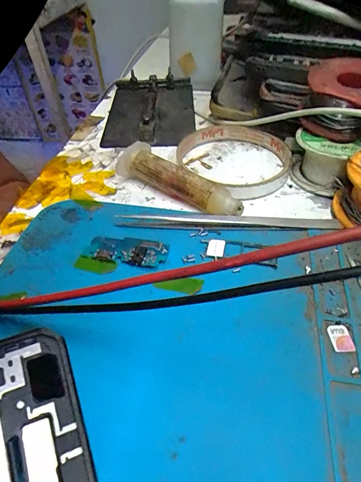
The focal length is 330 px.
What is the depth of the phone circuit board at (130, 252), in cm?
18.3
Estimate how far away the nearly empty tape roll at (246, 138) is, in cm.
24.6
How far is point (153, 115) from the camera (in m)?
0.302
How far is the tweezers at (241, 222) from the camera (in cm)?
19.4
